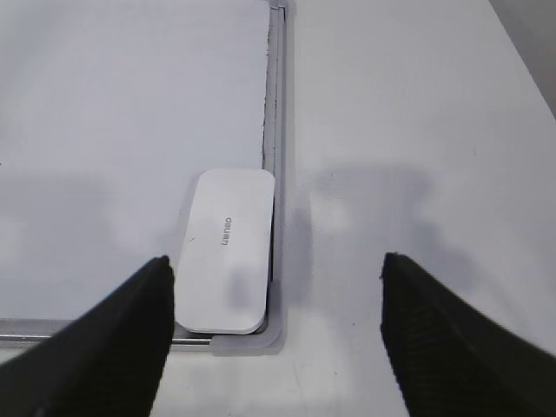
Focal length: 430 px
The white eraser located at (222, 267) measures 60 mm across.
